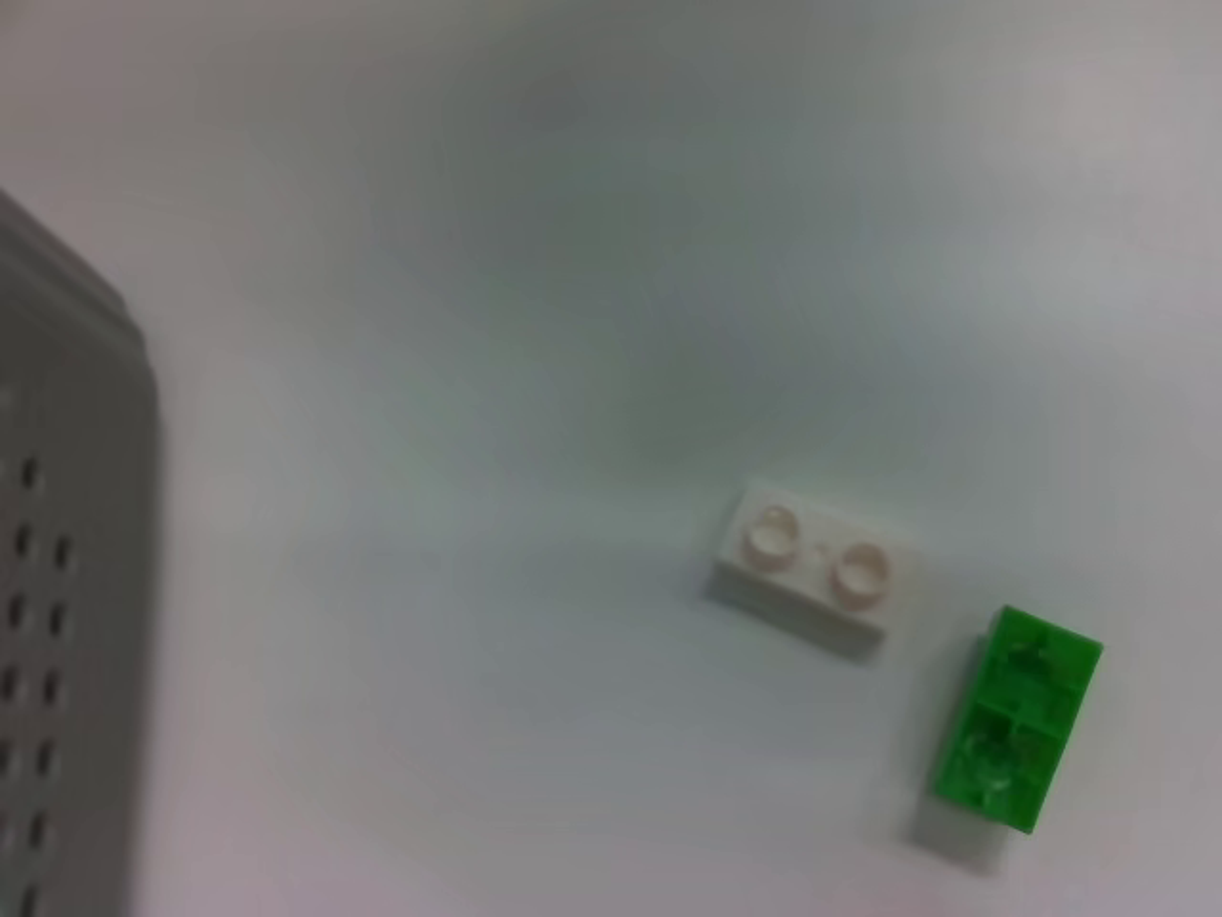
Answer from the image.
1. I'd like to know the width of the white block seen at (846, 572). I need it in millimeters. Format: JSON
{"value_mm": 15}
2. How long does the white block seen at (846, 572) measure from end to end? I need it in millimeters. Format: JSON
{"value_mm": 32}
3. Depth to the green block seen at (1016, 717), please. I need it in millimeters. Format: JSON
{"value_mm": 184}
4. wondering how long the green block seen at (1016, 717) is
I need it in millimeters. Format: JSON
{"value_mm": 32}
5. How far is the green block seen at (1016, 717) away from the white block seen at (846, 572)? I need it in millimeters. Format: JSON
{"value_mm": 34}
